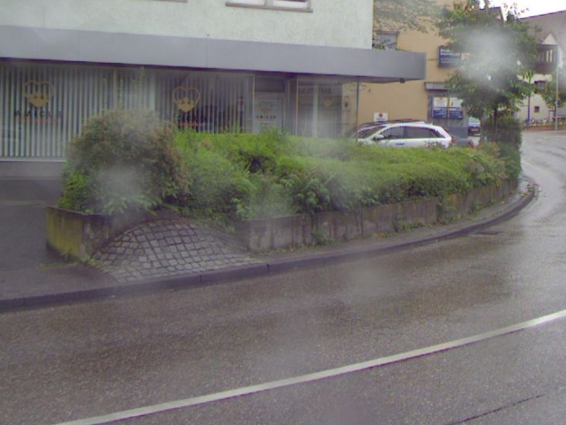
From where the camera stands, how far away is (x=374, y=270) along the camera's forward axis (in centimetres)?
1252

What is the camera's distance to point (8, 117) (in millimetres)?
18232

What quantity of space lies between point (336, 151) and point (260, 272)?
4899 millimetres

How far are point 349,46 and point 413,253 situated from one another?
7.87 metres

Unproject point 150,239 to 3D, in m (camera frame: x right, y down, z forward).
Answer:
(-1.55, 0.30, 9.52)

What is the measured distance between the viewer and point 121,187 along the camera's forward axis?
9588mm

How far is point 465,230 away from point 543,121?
59.9 meters

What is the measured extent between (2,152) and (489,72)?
1150 cm

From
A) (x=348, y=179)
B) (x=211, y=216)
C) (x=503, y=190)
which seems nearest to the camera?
(x=211, y=216)

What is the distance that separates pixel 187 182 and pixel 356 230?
2.98 meters

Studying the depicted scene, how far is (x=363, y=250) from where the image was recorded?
1123cm

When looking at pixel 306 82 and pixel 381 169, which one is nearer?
pixel 381 169

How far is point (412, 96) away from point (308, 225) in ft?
78.9

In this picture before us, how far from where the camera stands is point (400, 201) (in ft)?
43.3

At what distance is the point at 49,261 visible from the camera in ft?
30.8

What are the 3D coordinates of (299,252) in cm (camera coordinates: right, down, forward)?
(21, 48, 1051)

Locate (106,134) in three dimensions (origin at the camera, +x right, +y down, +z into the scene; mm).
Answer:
(-2141, -911, 9751)

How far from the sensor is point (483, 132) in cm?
1934

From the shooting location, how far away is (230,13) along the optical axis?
19560 mm

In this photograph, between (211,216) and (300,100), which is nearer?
(211,216)

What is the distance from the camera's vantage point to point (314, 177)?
1148 centimetres

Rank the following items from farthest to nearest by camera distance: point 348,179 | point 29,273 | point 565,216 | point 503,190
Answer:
point 503,190 > point 565,216 > point 348,179 > point 29,273

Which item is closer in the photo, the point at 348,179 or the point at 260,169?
the point at 260,169
